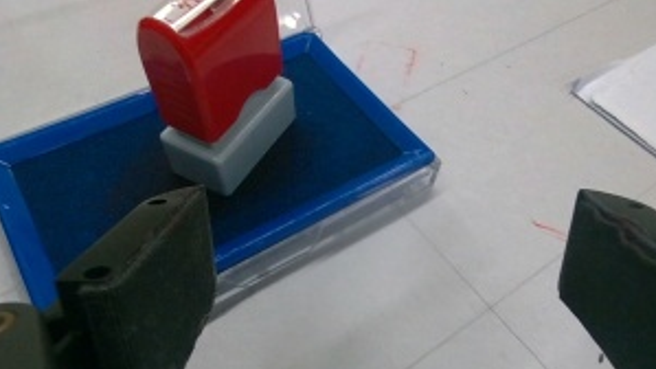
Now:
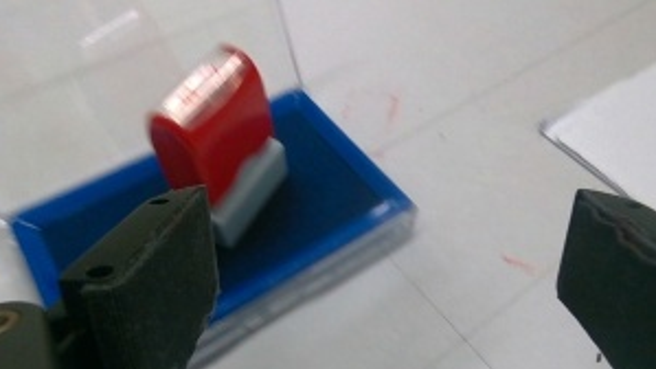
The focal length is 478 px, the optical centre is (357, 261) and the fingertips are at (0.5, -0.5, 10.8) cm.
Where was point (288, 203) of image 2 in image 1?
[295, 150]
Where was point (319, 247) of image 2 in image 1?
[329, 201]
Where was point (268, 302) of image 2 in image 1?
[270, 259]
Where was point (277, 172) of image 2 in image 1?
[285, 114]
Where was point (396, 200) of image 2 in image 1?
[416, 154]
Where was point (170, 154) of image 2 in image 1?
[167, 86]
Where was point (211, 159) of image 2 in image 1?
[214, 94]
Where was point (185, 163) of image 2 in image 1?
[184, 96]
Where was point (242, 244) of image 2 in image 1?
[241, 190]
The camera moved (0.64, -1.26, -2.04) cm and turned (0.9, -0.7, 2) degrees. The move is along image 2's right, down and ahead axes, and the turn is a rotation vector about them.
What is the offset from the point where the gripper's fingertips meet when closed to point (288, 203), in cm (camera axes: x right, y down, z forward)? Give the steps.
Match in image 1: (295, 150)
Lens distortion: small
With the camera's turn undone = (295, 150) rotated by (-0.9, 0.7, -2) degrees = (297, 160)
Parallax in y = 160 - 203 = -43 px
Pixels from centre = 160 - 261 = -101 px
Depth = (focal length * move down - pixels from centre * move ahead) / parallax = (478 * (-1.26) - (-101) * (-2.04)) / (-43) = (-602.28 - 206.04) / (-43) = -808.32 / (-43) = 18.8 cm
Right of the camera = (x - centre x) * depth / focal length = (288 - 357) * 18.8 / 478 = -2.7 cm
Down from the camera = (y - centre y) * depth / focal length = (203 - 261) * 18.8 / 478 = -2.3 cm
Offset = (right, down, depth) - fingertips = (-2.7, -2.3, 18.8) - (0.5, -0.5, 10.8) = (-3.2, -1.8, 8.0) cm
Between the fingers? no
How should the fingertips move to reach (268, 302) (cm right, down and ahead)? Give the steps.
Match in image 1: (270, 259)
Lens distortion: small
With the camera's turn undone = (270, 259) rotated by (-0.9, 0.7, -2) degrees = (276, 269)
Parallax in y = 269 - 302 = -33 px
Pixels from centre = 269 - 261 = 8 px
Depth = (focal length * move down - pixels from centre * move ahead) / parallax = (478 * (-1.26) - 8 * (-2.04)) / (-33) = (-602.28 - (-16.32)) / (-33) = -585.96 / (-33) = 17.8 cm
Right of the camera = (x - centre x) * depth / focal length = (268 - 357) * 17.8 / 478 = -3.3 cm
Down from the camera = (y - centre y) * depth / focal length = (302 - 261) * 17.8 / 478 = 1.5 cm
Offset = (right, down, depth) - fingertips = (-3.3, 1.5, 17.8) - (0.5, -0.5, 10.8) = (-3.8, 2.0, 7.0) cm
Between the fingers? no
